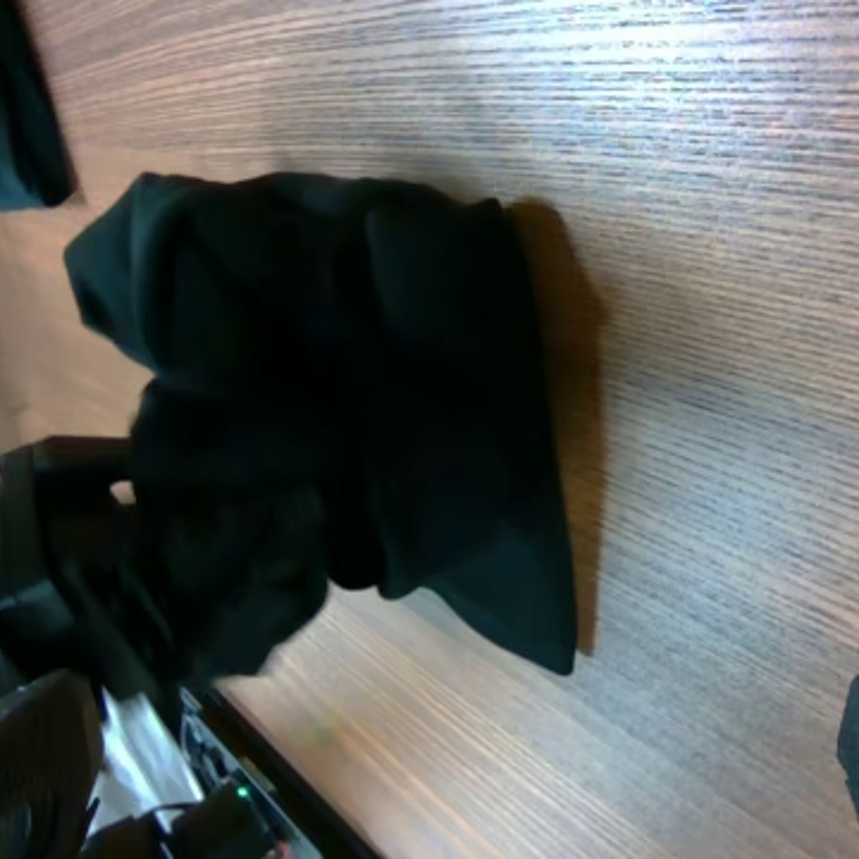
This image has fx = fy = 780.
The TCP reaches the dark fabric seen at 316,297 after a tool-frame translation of 51 mm left, 11 mm up and 151 mm forward.
